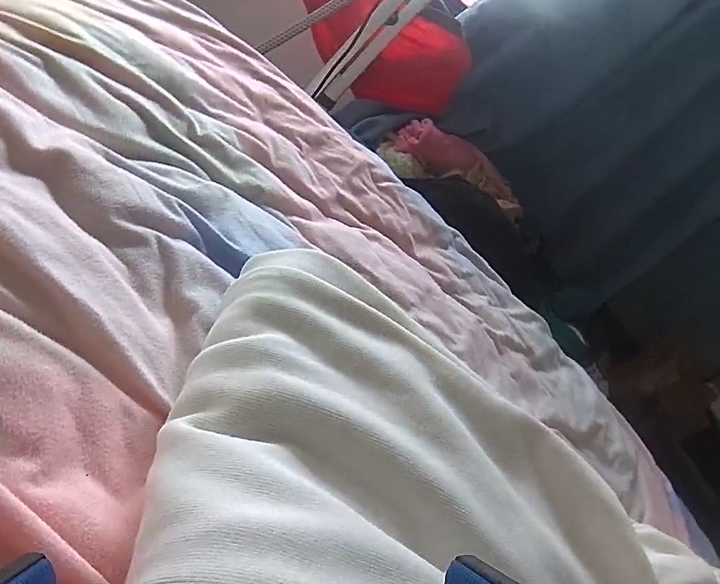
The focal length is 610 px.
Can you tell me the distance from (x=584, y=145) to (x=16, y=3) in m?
1.62

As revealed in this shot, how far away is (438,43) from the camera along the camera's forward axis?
135.5cm

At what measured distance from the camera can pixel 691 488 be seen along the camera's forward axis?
1.39 meters

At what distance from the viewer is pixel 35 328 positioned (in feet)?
0.74

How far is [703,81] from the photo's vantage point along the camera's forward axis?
5.165ft

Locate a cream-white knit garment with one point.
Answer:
(379,466)

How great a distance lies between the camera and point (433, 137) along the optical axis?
153.5 cm

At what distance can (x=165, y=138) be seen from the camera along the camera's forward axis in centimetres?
42.9

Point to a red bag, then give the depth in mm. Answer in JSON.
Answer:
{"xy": [400, 47], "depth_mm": 1357}

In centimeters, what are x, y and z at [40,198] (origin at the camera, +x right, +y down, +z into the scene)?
(-15.5, -5.2, 27.3)

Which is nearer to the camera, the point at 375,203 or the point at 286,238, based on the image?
the point at 286,238

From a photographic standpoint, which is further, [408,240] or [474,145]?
[474,145]

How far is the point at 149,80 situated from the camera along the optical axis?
452mm

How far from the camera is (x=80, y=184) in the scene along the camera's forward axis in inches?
11.97

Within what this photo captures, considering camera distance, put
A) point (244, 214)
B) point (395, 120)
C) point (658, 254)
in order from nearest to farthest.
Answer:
point (244, 214)
point (395, 120)
point (658, 254)

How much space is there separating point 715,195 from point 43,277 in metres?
1.99

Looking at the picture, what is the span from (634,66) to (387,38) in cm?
78.2

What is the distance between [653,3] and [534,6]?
369mm

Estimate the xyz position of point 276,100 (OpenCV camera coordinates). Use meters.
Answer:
(-0.082, -0.208, 0.631)
